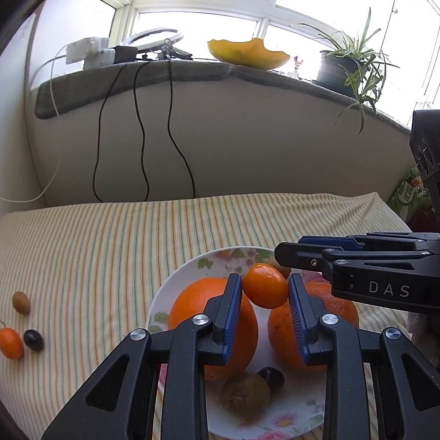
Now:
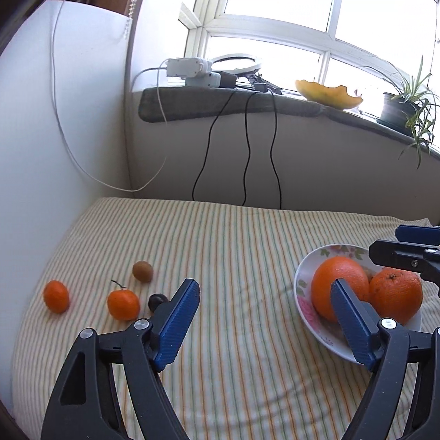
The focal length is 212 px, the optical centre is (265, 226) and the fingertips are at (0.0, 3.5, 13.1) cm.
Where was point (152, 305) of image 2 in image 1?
[28, 344]
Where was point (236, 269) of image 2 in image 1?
[102, 293]
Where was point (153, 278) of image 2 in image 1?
[31, 309]
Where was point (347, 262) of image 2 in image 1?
[218, 284]
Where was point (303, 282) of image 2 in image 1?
[163, 316]
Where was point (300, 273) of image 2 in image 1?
[158, 303]
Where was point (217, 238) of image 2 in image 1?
[86, 252]
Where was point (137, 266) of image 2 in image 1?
[14, 297]
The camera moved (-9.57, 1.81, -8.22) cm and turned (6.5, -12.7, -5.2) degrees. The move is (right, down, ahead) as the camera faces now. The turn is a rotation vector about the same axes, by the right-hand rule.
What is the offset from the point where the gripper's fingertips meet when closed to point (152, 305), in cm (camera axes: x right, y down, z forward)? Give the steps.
In image 1: (28, 344)
Lens distortion: too large to triangulate
Depth by eye: about 18.6 cm
Right of the camera: about -11.7 cm
Down from the camera: about 8.2 cm
Offset = (right, down, depth) - fingertips = (-11.7, 8.2, 18.6) - (0.0, 3.5, 13.1) = (-11.7, 4.7, 5.5) cm
Between the fingers? no
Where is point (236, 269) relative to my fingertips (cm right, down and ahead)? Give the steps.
In image 1: (102, 293)
Lens distortion: too large to triangulate
Depth by eye: about 26.3 cm
Right of the camera: about -3.7 cm
Down from the camera: about 5.5 cm
Offset = (right, down, depth) - fingertips = (-3.7, 5.5, 26.3) - (0.0, 3.5, 13.1) = (-3.7, 2.0, 13.2) cm
Between the fingers? no
